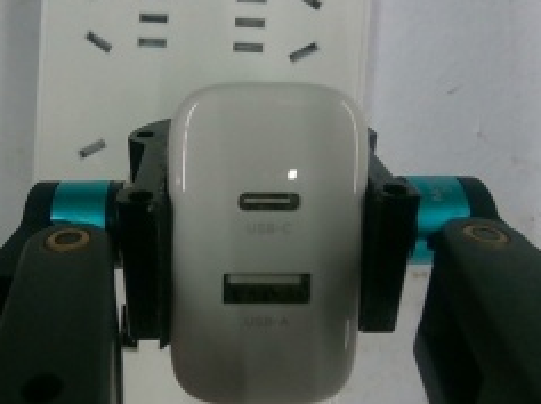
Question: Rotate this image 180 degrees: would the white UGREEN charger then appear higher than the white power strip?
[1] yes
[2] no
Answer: 1

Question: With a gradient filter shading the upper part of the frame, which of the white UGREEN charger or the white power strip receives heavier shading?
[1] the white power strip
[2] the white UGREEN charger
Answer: 1

